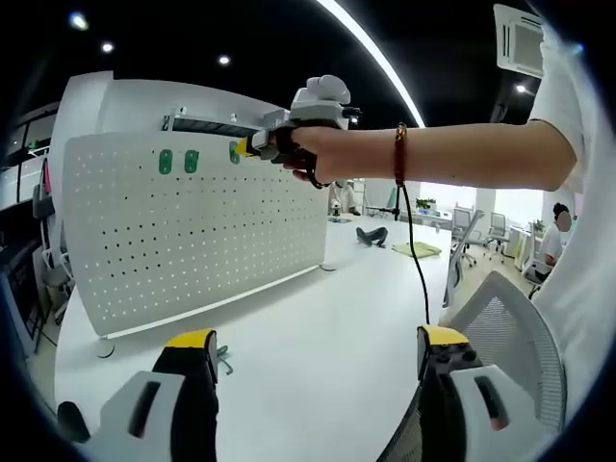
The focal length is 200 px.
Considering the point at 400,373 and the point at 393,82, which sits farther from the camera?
the point at 393,82

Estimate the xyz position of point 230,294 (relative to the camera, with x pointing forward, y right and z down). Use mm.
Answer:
(442, -195, 137)

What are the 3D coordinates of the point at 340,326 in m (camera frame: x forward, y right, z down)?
(0.382, 0.055, 0.184)

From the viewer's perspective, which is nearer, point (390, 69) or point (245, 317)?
point (245, 317)

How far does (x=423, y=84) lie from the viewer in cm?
238.2

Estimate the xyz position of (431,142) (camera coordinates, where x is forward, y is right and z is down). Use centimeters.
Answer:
(14.6, 10.6, -8.3)

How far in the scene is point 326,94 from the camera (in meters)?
0.213

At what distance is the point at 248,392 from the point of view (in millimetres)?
211

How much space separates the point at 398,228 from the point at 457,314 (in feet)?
4.370

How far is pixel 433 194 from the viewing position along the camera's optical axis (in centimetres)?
484.1

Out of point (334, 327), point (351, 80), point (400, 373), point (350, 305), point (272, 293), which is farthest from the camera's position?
point (351, 80)

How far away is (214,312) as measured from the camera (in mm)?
389

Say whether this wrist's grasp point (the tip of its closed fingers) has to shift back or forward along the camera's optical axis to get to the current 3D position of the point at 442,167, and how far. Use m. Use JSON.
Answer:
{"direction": "forward", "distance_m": 0.025}

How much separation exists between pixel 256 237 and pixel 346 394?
383 mm

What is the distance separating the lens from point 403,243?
1072mm

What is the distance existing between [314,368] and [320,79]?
0.413 m

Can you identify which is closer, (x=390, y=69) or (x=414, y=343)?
(x=414, y=343)

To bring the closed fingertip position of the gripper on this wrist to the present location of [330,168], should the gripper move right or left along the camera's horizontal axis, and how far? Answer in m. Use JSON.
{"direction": "right", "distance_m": 0.022}

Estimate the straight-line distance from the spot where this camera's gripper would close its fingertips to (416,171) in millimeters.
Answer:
152

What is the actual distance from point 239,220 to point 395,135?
1.185 ft

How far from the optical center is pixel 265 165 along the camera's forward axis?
17.70 inches

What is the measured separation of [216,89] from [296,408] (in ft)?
11.206

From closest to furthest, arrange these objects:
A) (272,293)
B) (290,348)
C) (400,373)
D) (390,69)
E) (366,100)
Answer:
(400,373), (290,348), (272,293), (390,69), (366,100)

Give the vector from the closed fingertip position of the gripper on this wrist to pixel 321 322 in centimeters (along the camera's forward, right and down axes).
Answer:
(27.2, 2.1, 13.0)

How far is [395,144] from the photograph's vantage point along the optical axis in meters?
0.163

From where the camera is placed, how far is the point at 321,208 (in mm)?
656

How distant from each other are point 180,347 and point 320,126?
24.5cm
